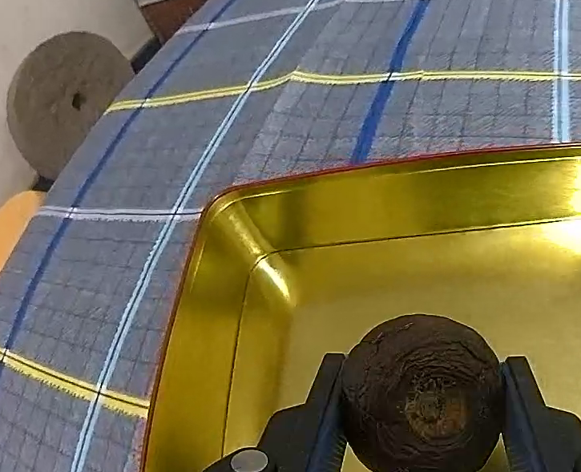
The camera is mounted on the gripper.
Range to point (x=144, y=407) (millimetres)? That's 209 mm.
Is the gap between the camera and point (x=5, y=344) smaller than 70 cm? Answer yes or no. yes
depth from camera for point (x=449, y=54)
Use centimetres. About 28.0 cm from the camera.
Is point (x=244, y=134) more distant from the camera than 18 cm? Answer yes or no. yes
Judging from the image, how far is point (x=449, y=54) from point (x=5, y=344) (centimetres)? It comes to 34.0 cm.
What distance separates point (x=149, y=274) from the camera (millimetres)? Roughly 260 mm from the viewpoint.
